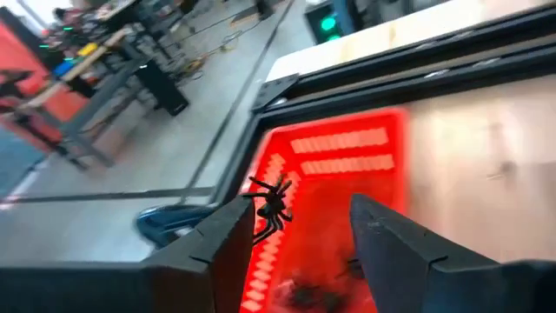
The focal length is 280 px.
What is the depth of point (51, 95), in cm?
232.8
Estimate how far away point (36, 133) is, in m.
2.723
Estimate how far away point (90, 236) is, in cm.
210.7
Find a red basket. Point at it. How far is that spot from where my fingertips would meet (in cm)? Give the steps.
Where the fingertips would meet: at (305, 208), depth ≈ 11.0 cm
Red basket: at (339, 155), depth ≈ 23.5 cm
Forward = object depth - fingertip depth = 23.5 - 11.0 = 12.5 cm
Right of the fingertips ≈ 3.9 cm
Down from the fingertips ≈ -2.2 cm
Distance = sqrt(forward^2 + right^2 + down^2) = sqrt(12.5^2 + 3.9^2 + (-2.2)^2) = 13.3 cm
